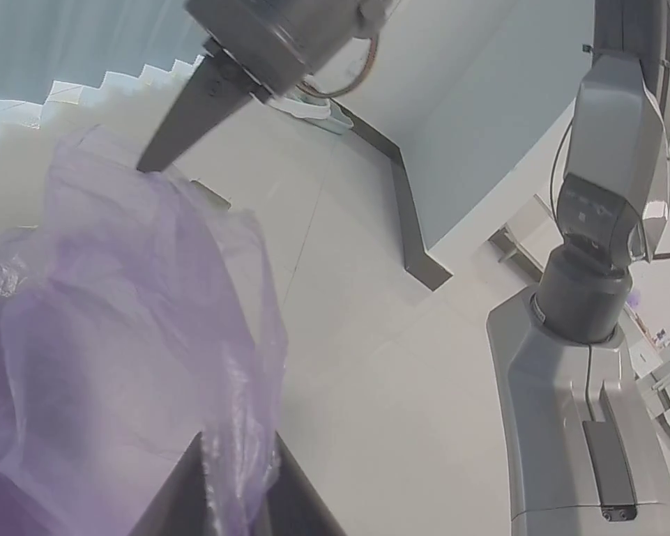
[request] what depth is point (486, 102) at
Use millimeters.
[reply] 1428
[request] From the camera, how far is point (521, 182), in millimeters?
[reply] 1064
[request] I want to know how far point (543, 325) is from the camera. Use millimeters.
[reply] 342
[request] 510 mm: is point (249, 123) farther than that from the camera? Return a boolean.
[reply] true
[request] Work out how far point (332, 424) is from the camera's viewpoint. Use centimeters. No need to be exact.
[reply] 65
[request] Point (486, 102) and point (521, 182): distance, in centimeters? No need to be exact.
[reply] 56
